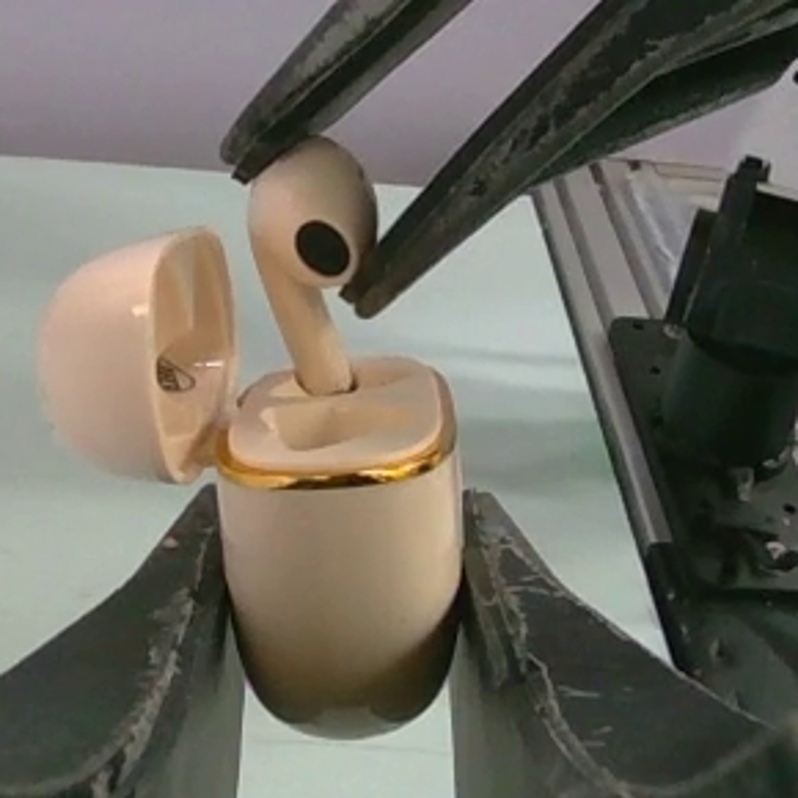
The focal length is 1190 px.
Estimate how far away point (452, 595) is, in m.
0.110
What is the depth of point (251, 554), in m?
0.104
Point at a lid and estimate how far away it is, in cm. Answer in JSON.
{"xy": [141, 361], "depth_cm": 10.2}
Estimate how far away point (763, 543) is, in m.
0.510
